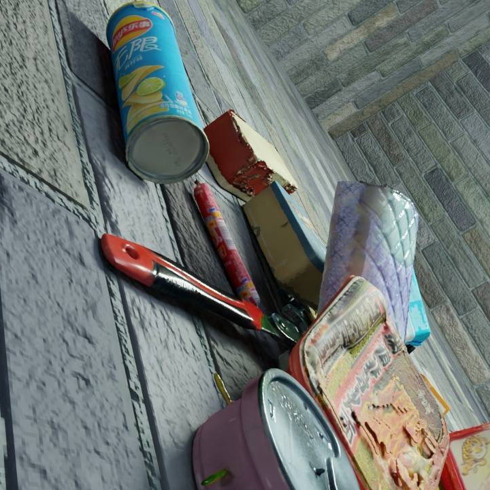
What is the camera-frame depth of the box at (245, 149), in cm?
82.4
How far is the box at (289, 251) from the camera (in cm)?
75.2
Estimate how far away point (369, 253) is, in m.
0.624
